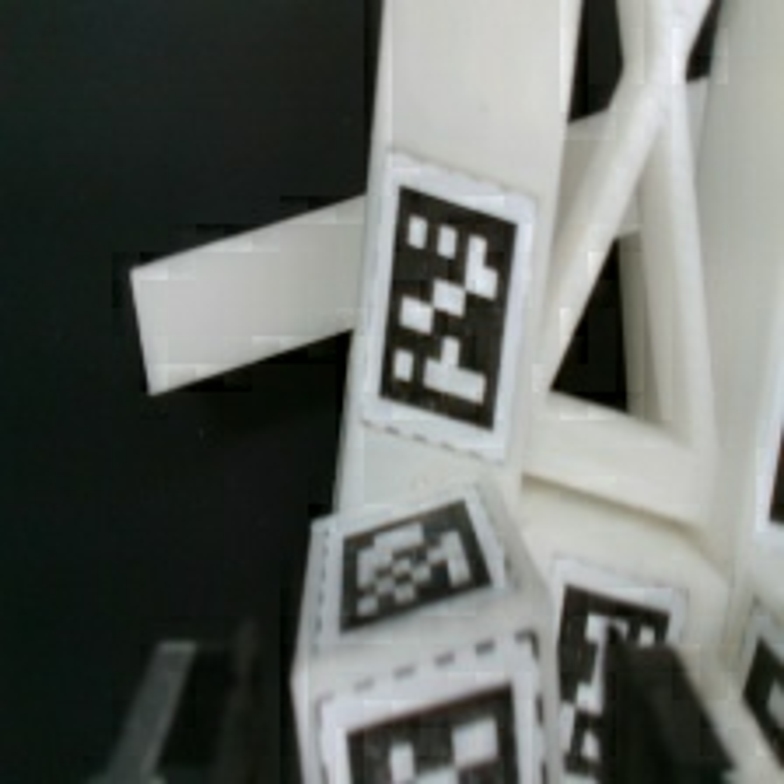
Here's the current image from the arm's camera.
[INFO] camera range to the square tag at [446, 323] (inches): 3.5
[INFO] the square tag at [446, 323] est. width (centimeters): 2.4
